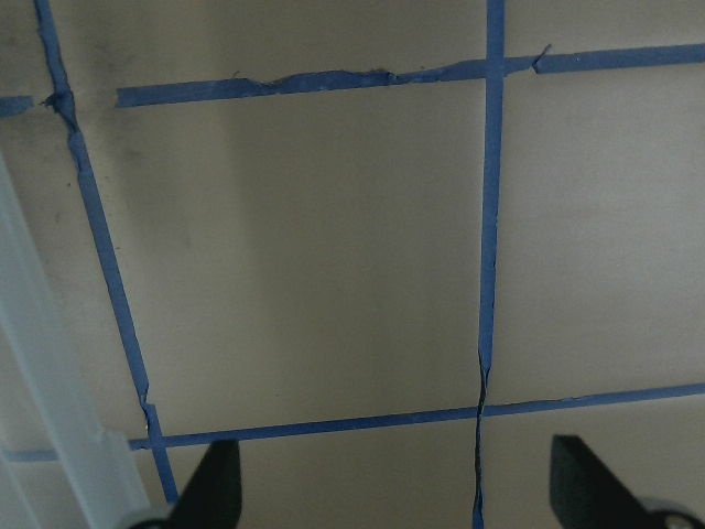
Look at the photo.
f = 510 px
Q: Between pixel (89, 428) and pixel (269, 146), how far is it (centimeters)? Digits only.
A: 24.3
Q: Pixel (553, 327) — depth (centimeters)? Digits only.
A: 35.2
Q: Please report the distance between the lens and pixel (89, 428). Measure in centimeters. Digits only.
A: 36.2
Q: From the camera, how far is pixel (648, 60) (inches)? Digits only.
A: 11.3
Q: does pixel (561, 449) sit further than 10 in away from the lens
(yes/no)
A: No.
